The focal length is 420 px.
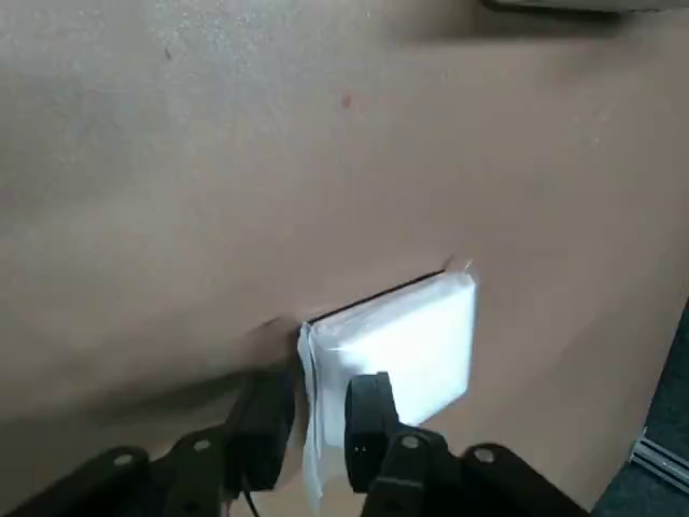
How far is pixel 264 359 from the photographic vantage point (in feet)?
0.574

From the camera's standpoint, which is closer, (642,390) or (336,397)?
(336,397)

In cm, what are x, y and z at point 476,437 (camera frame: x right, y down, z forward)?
(10.4, 14.2, 33.6)

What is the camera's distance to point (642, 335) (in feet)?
1.896

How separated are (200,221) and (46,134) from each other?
0.156 ft

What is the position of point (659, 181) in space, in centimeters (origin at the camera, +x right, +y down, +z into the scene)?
(31.4, -8.2, 41.6)

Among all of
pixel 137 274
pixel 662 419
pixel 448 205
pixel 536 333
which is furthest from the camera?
pixel 662 419

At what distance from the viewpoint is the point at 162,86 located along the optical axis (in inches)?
4.70

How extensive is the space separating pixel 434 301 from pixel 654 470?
3.026ft

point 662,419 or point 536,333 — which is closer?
point 536,333

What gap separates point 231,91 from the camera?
13.2cm

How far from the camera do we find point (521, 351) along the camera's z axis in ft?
1.106

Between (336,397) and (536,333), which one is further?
(536,333)

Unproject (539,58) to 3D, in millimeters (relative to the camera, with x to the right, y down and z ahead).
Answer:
(106, -112, 227)

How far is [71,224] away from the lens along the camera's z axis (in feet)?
0.382

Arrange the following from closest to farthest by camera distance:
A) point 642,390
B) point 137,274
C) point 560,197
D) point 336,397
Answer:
point 137,274
point 336,397
point 560,197
point 642,390

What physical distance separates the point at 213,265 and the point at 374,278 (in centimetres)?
8.1

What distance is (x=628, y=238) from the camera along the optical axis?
41.0cm

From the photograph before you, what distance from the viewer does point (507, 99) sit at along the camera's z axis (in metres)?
0.221

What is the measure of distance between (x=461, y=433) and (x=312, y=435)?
0.554ft

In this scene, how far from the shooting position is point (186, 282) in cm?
14.3

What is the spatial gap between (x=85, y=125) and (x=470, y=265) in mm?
204

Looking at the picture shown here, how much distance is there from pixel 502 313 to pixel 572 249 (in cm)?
9.6
